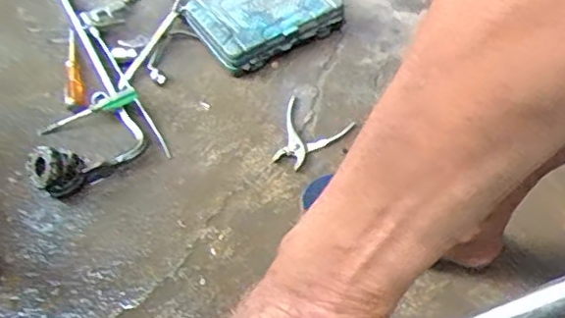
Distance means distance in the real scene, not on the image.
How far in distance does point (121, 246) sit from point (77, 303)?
9.3 cm

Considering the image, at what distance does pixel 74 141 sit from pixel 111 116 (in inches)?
2.85

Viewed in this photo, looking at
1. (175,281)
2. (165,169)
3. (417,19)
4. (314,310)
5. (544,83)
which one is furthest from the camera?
(417,19)

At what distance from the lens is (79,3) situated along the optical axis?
112.3 centimetres

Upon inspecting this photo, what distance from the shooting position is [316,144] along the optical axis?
3.068ft

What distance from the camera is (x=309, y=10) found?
1.022 meters

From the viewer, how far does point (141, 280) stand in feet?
2.675

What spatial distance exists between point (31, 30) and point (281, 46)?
45.5 centimetres

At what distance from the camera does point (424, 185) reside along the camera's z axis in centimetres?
27.2

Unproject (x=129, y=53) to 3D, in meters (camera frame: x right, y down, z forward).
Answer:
(-0.260, -0.180, 1.032)

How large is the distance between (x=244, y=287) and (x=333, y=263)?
0.549 meters

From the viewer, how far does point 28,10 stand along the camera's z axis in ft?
3.672

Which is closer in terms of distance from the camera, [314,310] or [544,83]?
[544,83]

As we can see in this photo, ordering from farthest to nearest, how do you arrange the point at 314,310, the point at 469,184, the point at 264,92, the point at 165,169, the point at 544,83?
1. the point at 264,92
2. the point at 165,169
3. the point at 314,310
4. the point at 469,184
5. the point at 544,83

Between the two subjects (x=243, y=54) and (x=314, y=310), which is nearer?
(x=314, y=310)

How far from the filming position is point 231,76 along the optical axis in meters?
1.027

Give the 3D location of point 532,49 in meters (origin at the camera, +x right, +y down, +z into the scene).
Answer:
(0.096, -0.042, 0.234)

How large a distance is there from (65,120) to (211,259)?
0.346 metres

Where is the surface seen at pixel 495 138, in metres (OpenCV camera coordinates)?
(0.090, -0.008, 0.255)

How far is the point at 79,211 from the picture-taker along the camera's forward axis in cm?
88.0

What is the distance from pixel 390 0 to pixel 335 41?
15.2 cm

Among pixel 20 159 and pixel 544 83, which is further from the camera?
pixel 20 159

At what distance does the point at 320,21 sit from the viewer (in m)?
1.023
